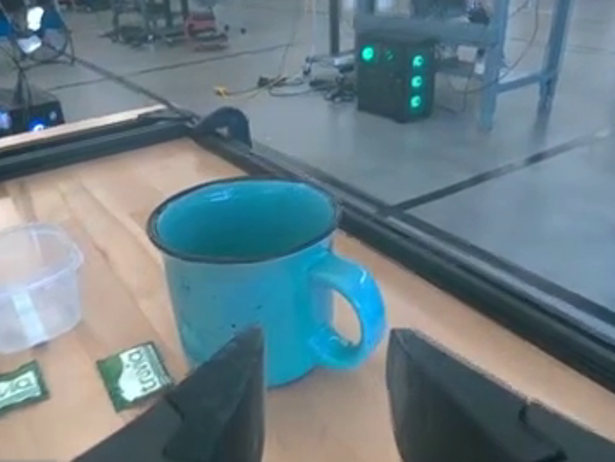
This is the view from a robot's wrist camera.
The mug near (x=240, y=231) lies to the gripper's left.
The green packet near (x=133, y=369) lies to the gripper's left.
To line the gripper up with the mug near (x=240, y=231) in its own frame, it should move 3 cm left and 5 cm down.
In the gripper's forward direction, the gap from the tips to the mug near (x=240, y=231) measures 27 cm.
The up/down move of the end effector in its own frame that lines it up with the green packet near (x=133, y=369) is 13 cm down.
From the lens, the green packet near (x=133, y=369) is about 36 cm away.
